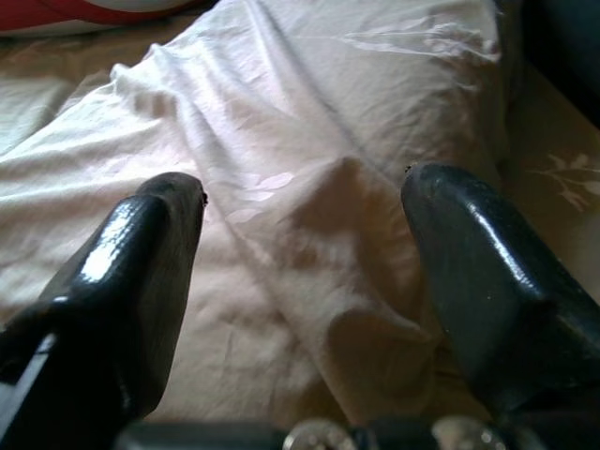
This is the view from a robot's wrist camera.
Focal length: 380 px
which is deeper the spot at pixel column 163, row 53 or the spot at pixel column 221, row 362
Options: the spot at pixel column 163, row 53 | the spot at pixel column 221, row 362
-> the spot at pixel column 163, row 53
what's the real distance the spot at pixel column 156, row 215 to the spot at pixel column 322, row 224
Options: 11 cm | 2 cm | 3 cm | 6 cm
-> 11 cm
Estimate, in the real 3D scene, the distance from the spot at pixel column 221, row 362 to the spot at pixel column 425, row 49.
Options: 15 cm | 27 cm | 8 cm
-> 27 cm
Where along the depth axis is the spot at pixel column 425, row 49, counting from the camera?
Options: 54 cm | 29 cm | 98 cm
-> 29 cm
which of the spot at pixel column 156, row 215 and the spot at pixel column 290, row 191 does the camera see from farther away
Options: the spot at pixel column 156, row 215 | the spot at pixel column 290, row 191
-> the spot at pixel column 290, row 191
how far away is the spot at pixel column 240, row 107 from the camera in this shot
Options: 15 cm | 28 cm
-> 28 cm
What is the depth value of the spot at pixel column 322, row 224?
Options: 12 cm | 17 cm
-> 17 cm
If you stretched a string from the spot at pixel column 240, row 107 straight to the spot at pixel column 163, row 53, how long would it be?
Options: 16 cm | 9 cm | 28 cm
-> 16 cm
